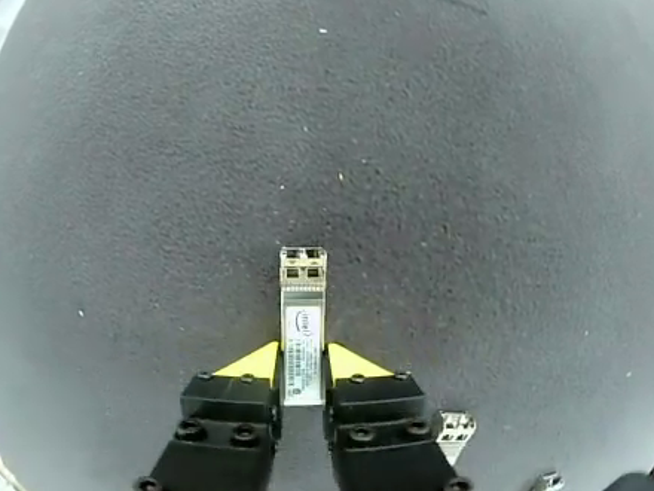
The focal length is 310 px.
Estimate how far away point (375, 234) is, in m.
0.10
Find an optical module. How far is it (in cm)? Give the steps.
Pixel: (302, 295)
Endpoints: (280, 327), (324, 327)
Size in the image = 324 - 280 = 44 px
Physical size ≈ 1.5 cm
Depth = focal length · physical size / size in the image = 310 · 1.5 / 44 = 10.6 cm
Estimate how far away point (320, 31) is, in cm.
10.3
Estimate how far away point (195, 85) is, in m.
0.11
